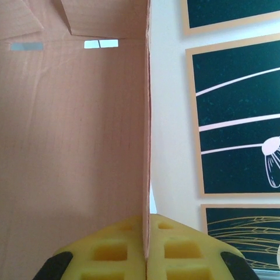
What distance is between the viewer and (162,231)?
7.5cm

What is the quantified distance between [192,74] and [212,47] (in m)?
0.055

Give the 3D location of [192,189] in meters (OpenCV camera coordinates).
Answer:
(0.121, 0.114, 0.533)

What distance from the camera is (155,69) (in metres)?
0.432

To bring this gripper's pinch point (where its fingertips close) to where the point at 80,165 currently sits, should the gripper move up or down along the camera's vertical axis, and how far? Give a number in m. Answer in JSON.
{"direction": "up", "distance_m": 0.020}

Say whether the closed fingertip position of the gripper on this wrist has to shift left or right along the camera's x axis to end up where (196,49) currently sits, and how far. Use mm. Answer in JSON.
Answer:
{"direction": "right", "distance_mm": 96}

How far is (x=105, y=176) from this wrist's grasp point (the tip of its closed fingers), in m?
0.048

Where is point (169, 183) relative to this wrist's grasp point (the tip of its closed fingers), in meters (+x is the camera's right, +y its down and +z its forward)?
(0.067, 0.066, 0.444)

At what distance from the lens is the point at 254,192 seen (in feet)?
1.650

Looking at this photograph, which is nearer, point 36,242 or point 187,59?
point 36,242

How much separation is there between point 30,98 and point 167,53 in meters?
0.318

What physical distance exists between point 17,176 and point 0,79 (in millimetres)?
66

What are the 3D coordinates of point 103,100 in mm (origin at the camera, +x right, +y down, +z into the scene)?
(-23, -25, 147)

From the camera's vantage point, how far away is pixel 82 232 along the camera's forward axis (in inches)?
4.83

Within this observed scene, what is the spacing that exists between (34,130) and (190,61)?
1.114 ft

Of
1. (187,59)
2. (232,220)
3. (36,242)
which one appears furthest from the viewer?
(232,220)

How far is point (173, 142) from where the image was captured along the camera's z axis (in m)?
0.490

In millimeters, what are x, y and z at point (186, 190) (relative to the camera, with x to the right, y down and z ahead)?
(108, 116, 536)

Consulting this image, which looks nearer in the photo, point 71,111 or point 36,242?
point 36,242

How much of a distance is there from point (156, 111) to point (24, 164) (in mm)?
353

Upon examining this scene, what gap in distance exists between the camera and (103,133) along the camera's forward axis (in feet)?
0.462

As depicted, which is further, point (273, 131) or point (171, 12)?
point (273, 131)

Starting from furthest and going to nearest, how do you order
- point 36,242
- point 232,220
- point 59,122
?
1. point 232,220
2. point 59,122
3. point 36,242

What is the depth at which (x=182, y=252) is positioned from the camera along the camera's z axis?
0.071 m

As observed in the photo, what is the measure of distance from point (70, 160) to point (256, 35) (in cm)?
37.9

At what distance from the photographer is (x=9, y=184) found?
0.134 m

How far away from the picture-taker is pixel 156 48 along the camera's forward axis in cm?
41.4
